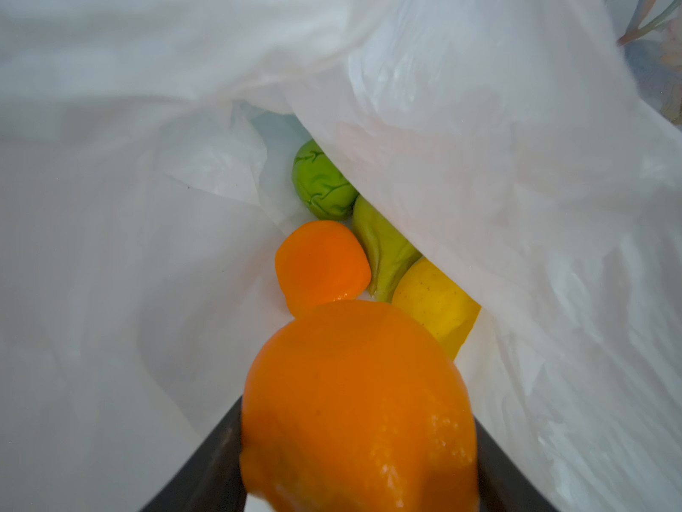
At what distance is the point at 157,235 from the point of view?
0.256 m

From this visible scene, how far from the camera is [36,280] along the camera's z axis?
0.236 meters

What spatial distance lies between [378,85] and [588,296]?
0.087 m

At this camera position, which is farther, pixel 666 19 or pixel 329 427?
pixel 666 19

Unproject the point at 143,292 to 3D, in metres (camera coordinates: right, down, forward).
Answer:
(-0.161, 0.027, 0.240)

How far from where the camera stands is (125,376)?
0.720 feet

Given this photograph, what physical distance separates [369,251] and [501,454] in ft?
0.558

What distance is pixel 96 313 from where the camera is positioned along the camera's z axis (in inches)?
9.12

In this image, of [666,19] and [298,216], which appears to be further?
[666,19]

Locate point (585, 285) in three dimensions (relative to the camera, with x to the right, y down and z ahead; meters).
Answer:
(0.073, 0.008, 0.083)

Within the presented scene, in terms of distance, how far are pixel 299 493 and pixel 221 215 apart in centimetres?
24.1

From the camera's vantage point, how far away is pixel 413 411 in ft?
0.219

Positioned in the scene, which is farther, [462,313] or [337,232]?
[337,232]

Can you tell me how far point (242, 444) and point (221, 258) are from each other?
198 mm

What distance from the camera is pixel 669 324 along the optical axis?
0.072 meters

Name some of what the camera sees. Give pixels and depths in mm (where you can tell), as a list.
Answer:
- round green fruit (322,182): 225 mm
- bag (520,178)
- yellow fruit (435,310): 188 mm

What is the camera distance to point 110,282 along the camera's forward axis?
0.240 metres

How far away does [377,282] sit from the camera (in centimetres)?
23.4
